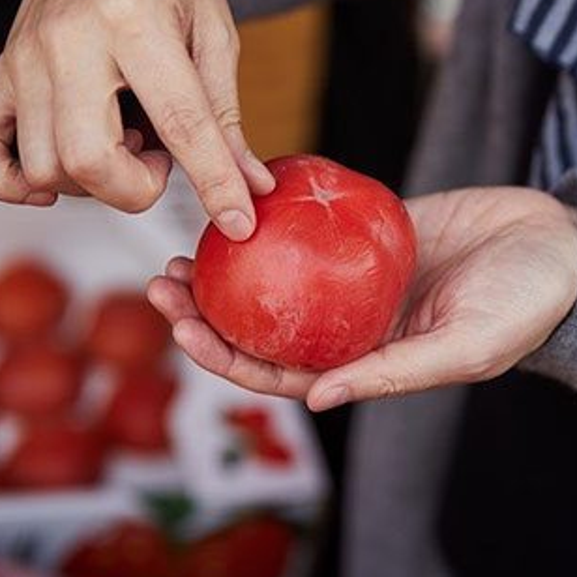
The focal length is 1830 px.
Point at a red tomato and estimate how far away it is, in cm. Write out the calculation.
Location: (310, 266)
Endpoints: (220, 334), (399, 199)
Size in the image = √((399 − 220)² + (334 − 199)²) = 224 px
Real size ≈ 8.0 cm
Depth = focal length × real size / size in the image = 1830 × 8.0 / 224 = 65.4 cm
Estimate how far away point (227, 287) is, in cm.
64.4
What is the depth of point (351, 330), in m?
0.65
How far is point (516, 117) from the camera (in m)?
0.83
